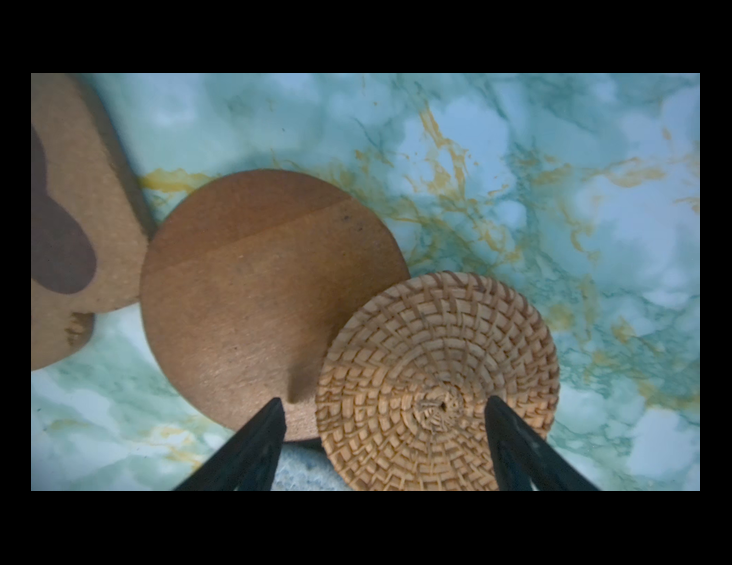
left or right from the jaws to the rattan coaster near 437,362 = Right.
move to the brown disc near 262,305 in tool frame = 49 mm to the left; 35 mm up; 19 mm forward.
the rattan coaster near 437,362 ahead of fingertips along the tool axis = 9 mm.
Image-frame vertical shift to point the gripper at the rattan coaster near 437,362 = Up.
